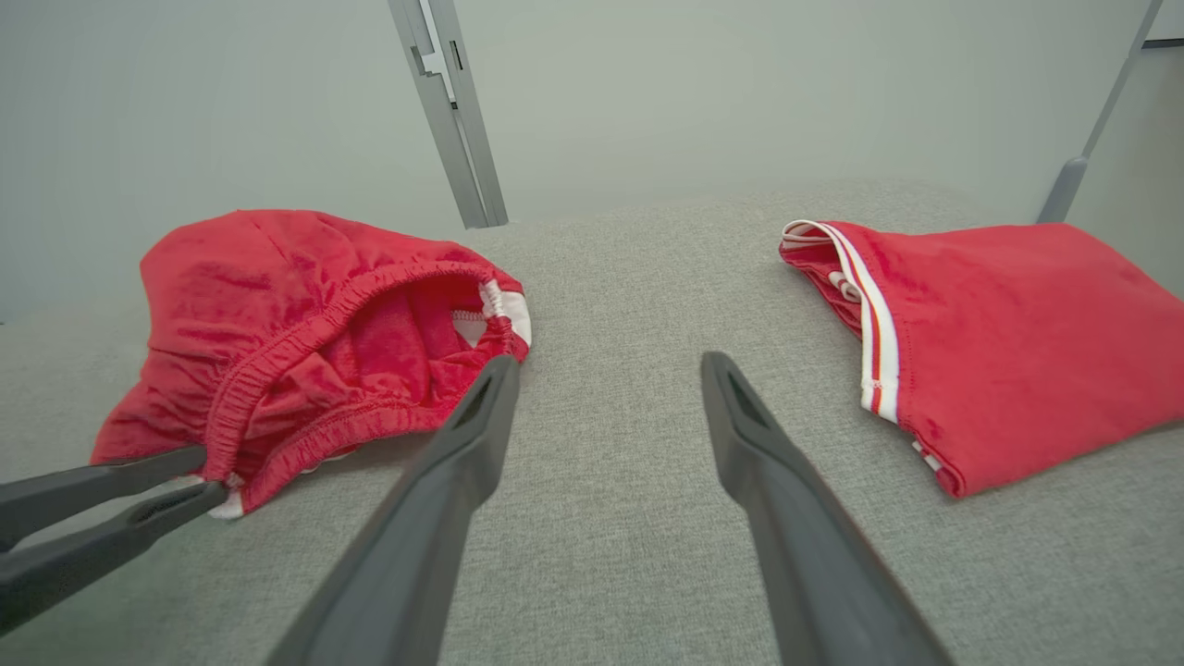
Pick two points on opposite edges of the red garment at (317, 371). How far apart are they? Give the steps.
Actual span ~ 14.4 cm
Edges: (290, 479), (355, 222)
Apparent span = sqrt((355 - 290)**2 + (479 - 222)**2) = 265 px
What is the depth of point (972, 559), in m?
0.168
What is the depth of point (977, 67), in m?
0.628
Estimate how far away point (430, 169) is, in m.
0.698
